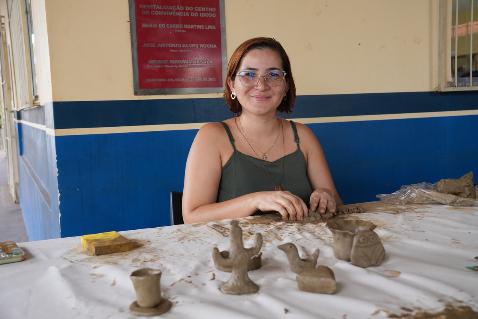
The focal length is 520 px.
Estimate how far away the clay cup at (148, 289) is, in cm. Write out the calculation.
Edges: (150, 268), (150, 316)
Physical size ≈ 6.9 cm
Apparent size = 316 - 268 = 48 px
Distance from the camera = focal length × physical size / apparent size = 520 × 6.9 / 48 = 74.8 cm
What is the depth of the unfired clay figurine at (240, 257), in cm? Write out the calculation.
Edges: (237, 220), (231, 294)
Physical size ≈ 11.6 cm
Apparent size = √((237 - 231)² + (294 - 220)²) = 74 px
Distance from the camera = focal length × physical size / apparent size = 520 × 11.6 / 74 = 81.5 cm
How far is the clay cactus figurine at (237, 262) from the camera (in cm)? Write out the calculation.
Edges: (237, 220), (231, 294)
Physical size ≈ 11.6 cm
Apparent size = √((237 - 231)² + (294 - 220)²) = 74 px
Distance from the camera = focal length × physical size / apparent size = 520 × 11.6 / 74 = 81.5 cm
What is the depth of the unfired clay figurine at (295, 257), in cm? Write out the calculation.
Edges: (278, 248), (318, 248)
Physical size ≈ 6.9 cm
Apparent size = 318 - 278 = 40 px
Distance from the camera = focal length × physical size / apparent size = 520 × 6.9 / 40 = 89.7 cm
